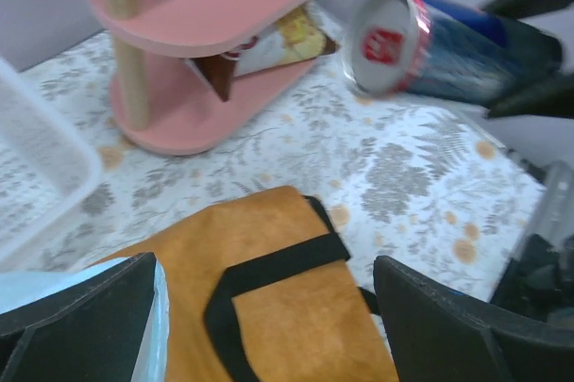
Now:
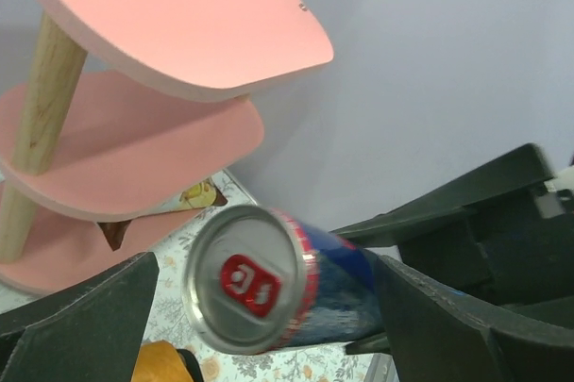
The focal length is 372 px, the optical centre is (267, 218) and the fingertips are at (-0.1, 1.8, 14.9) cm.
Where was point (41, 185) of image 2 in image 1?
[135, 27]
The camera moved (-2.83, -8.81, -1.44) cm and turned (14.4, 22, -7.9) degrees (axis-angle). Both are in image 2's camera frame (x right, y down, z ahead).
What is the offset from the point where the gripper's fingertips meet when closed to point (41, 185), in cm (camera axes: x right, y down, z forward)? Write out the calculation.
Match in image 1: (135, 27)
Lens distortion: small
Corrected for the turn = (135, 27) rotated by (-14.4, -22, 7.9) degrees = (-7, 79)
Parallax in y = 79 - 185 = -106 px
Pixels from centre = 79 - 218 = -139 px
Depth = (focal length * move down - pixels from centre * move ahead) / parallax = (372 * (-8.81) - (-139) * (-1.44)) / (-106) = (-3277.32 - 200.16) / (-106) = -3477.48 / (-106) = 32.8 cm
Right of the camera: about -20.2 cm
Down from the camera: about -3.0 cm
From the fingertips = (right, down, depth) - fingertips = (-20.2, -3.0, 32.8) - (-0.1, 1.8, 14.9) = (-20.1, -4.8, 17.9) cm
Would the fingertips close on that exact spot? no
